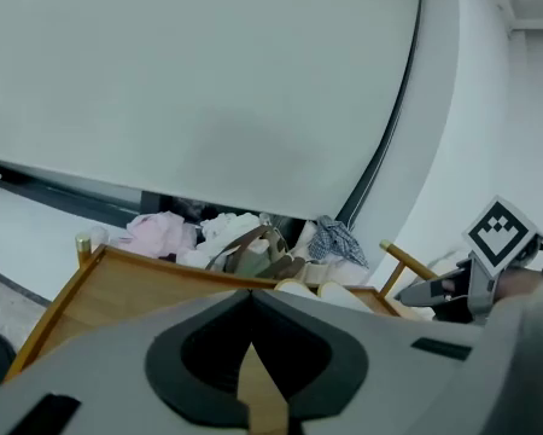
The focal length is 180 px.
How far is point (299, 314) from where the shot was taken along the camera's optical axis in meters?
0.081

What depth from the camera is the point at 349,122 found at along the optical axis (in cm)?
67.4

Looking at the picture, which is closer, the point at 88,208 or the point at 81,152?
the point at 81,152

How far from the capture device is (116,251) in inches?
9.27

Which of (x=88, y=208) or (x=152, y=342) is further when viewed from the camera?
(x=88, y=208)

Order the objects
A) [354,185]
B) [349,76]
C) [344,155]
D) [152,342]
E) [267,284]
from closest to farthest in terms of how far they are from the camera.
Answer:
[152,342] < [267,284] < [349,76] < [344,155] < [354,185]

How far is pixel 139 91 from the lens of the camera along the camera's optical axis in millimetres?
391

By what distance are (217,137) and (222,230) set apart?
0.325 m

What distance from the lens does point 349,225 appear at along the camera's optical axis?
884mm

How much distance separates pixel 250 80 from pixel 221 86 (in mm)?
97

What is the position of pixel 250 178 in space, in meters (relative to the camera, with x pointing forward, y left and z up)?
(0.667, 0.078, 0.147)

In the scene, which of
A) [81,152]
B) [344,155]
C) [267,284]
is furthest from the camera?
[344,155]

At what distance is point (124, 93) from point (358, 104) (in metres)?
0.863

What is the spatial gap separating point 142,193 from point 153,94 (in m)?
0.352

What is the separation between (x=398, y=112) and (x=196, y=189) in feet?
3.130

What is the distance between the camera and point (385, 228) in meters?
0.715

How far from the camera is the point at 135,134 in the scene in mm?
451

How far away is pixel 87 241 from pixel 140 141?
0.427m

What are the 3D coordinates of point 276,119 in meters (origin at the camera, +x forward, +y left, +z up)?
(0.583, -0.025, 0.343)

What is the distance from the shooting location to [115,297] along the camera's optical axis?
18.6cm

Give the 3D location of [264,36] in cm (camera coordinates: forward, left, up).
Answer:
(42.7, 0.3, 57.6)

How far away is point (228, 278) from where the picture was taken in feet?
1.019

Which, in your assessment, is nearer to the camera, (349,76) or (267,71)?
(267,71)
